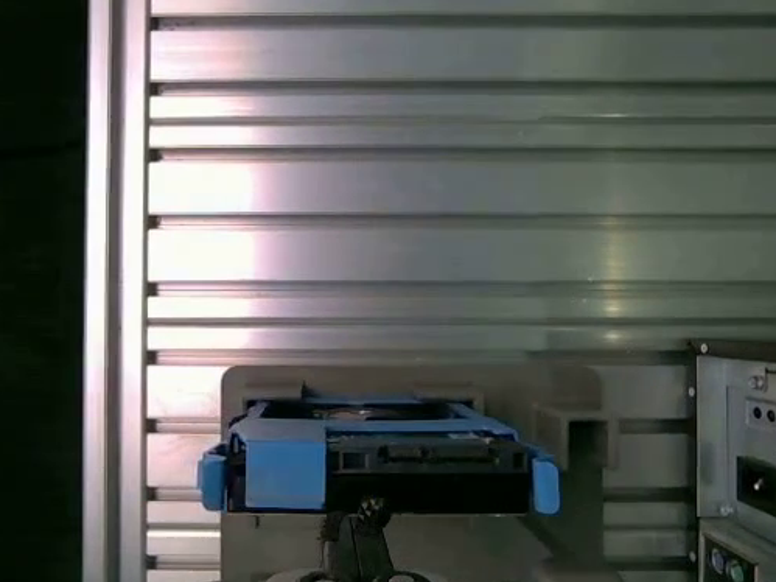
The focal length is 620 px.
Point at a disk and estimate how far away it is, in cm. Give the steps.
Location: (377, 470)
Edge pixels: (206, 451), (546, 454)
Span in the image = √((546 − 206)² + (454 − 451)²) = 340 px
Physical span ≈ 11.4 cm
Distance from the camera = focal length × physical span / span in the image = 620 × 11.4 / 340 = 20.8 cm
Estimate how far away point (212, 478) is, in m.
0.194
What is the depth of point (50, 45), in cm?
119.3
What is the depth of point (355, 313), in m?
0.360
